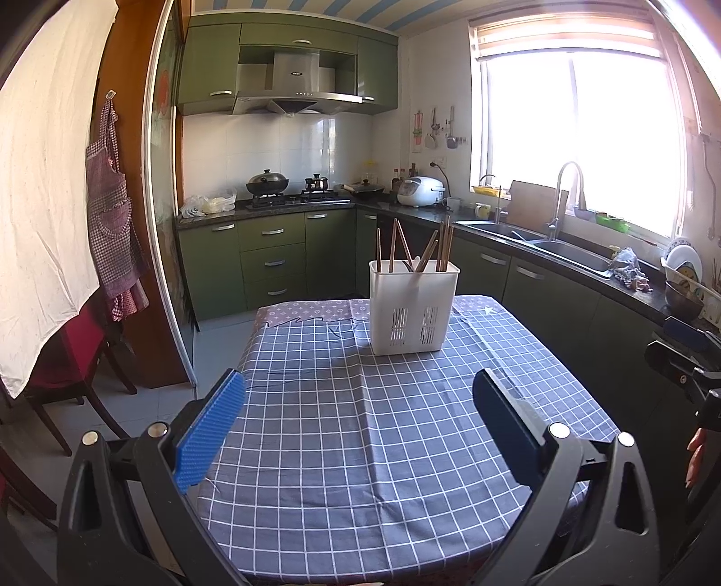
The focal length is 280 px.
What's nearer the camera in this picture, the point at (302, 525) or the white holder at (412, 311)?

point at (302, 525)

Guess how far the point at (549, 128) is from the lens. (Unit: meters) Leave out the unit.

1.13

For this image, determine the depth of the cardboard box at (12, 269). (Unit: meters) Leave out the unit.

not in this picture

